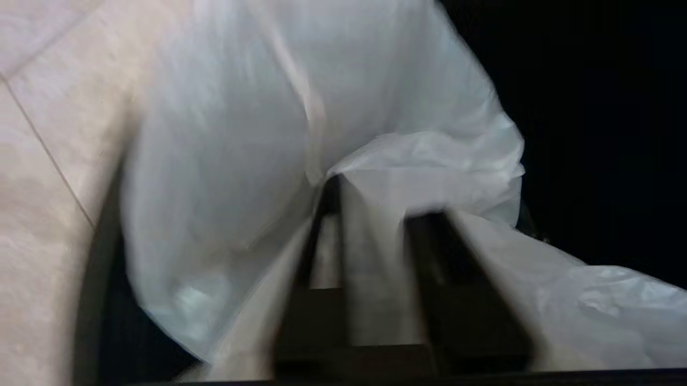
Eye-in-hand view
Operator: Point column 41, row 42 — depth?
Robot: 0.485m
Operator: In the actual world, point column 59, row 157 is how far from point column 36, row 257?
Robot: 0.133m
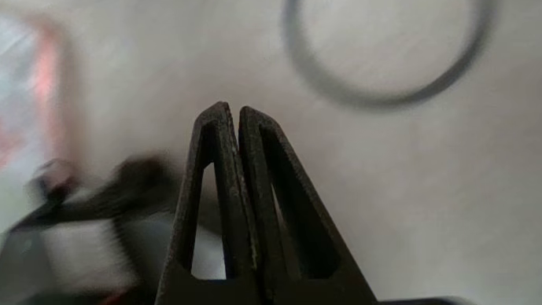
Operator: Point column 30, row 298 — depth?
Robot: 0.623m
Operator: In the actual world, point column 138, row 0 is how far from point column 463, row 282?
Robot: 0.651m
